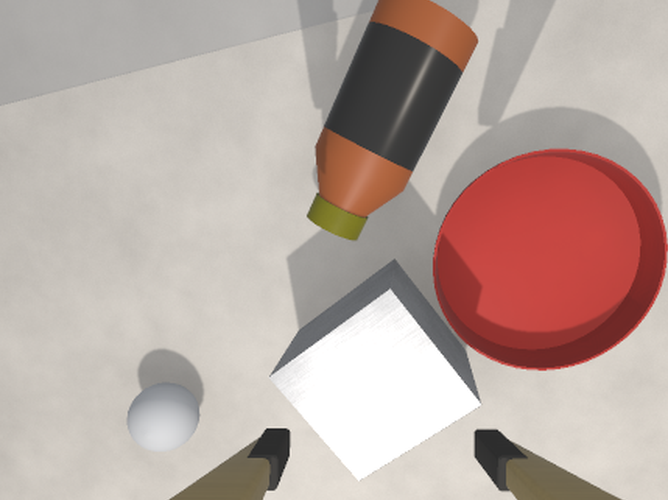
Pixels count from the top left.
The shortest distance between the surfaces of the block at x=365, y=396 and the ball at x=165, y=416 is 7.9 centimetres.
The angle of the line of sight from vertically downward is 14°.
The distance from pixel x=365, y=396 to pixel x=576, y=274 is 14.0 centimetres.
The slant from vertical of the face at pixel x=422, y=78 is 66°.
